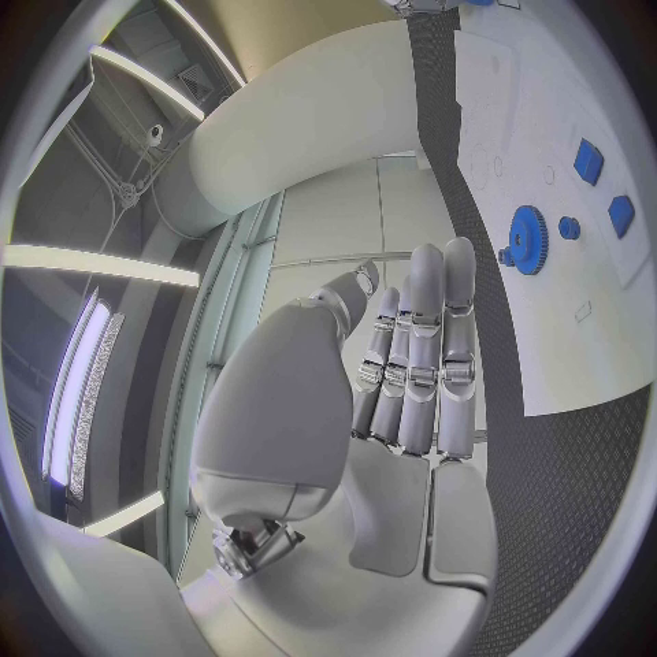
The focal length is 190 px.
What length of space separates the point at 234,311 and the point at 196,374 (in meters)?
0.633

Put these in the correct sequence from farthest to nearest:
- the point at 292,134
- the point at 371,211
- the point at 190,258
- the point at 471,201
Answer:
the point at 190,258 → the point at 371,211 → the point at 292,134 → the point at 471,201

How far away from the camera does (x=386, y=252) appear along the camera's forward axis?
1111mm

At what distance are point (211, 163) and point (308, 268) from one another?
1.058 metres

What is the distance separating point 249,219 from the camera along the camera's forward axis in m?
2.070

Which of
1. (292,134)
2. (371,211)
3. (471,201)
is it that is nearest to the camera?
(471,201)

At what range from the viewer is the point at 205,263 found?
159.6 cm

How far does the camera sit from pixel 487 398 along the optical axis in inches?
10.46

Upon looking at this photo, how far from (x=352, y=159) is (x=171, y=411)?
2102 mm

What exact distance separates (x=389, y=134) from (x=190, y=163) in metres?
1.491

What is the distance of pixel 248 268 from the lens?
1.893 meters

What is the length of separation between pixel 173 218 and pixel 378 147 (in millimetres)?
1980

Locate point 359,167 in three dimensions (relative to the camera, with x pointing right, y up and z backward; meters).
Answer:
(0.244, 1.156, -1.412)

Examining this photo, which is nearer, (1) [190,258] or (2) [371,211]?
(2) [371,211]

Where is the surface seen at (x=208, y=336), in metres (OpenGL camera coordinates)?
(-1.212, -0.044, -1.610)

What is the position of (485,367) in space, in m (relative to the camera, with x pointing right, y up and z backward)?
(0.290, -0.056, -0.281)

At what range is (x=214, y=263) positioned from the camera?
1645mm

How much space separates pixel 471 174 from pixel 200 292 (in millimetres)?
1927

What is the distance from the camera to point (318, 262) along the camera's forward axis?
1237mm

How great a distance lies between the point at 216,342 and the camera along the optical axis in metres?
1.673

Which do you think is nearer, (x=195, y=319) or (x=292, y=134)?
(x=292, y=134)

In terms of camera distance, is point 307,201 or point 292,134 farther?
point 307,201

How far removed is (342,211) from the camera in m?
1.308
